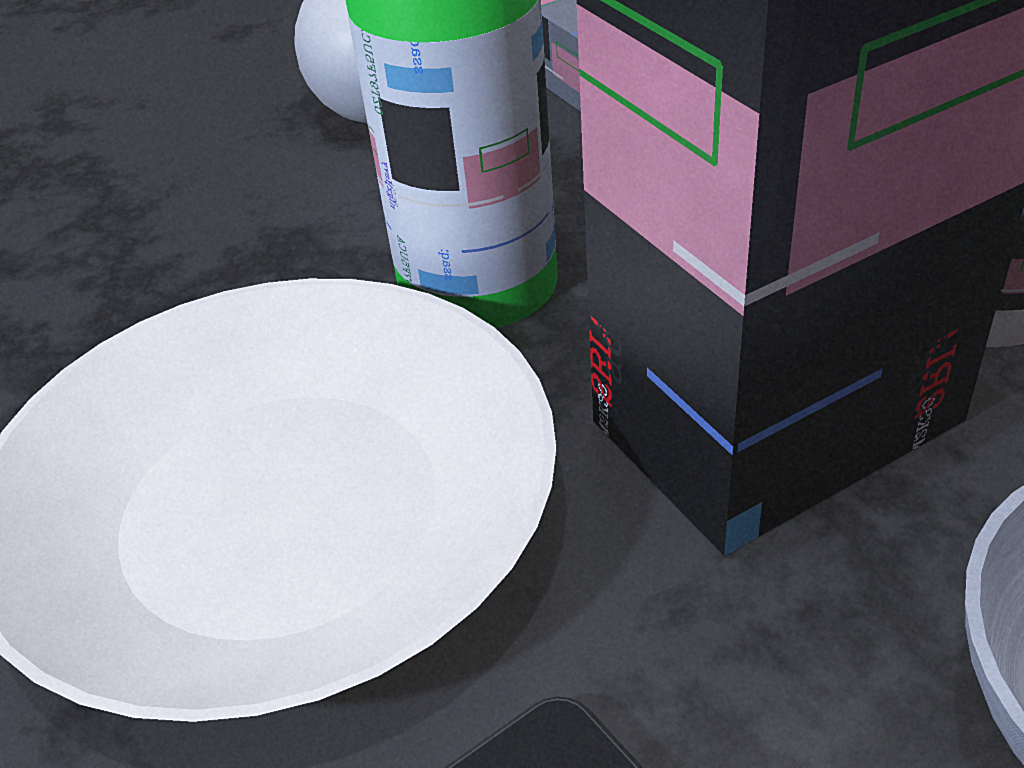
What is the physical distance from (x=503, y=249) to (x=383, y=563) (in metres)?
0.114

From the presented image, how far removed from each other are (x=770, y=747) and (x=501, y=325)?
0.568 ft

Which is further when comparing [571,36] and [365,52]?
[571,36]

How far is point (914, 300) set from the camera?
0.283m

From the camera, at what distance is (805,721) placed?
27.0cm

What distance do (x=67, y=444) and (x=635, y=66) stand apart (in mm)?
203

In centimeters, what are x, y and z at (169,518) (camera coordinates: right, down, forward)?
(-10.0, 3.9, 32.8)

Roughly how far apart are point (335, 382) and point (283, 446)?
29mm

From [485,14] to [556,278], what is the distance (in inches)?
4.40

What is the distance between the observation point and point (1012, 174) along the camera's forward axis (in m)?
0.274

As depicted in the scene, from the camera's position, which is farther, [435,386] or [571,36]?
[571,36]

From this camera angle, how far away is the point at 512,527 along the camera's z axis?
0.293m

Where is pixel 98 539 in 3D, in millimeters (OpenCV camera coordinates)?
(-118, 44, 321)

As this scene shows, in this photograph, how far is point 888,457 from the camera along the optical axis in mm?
324

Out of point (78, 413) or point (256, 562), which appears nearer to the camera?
point (256, 562)

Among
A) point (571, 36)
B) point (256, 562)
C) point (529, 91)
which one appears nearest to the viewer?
point (256, 562)

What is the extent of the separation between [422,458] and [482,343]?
1.57 inches

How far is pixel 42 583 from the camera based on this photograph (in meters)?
0.300

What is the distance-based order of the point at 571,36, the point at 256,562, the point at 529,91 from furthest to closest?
the point at 571,36 > the point at 529,91 > the point at 256,562

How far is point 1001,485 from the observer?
31.8cm

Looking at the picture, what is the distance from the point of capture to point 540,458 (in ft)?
1.007

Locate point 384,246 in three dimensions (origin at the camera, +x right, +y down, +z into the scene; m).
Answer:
(-0.048, -0.052, 0.427)

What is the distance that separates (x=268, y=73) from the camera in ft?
1.772
